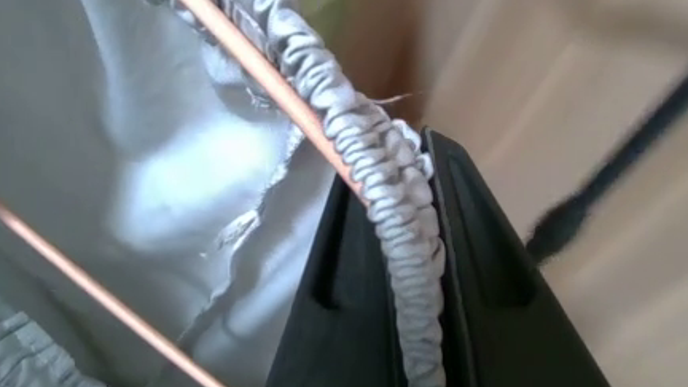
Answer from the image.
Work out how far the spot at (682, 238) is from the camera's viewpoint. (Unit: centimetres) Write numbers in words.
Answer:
Sixty centimetres
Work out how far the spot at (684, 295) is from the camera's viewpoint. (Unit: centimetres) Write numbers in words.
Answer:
Sixty-five centimetres
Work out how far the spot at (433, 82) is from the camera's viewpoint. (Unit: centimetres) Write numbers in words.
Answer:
Sixty centimetres
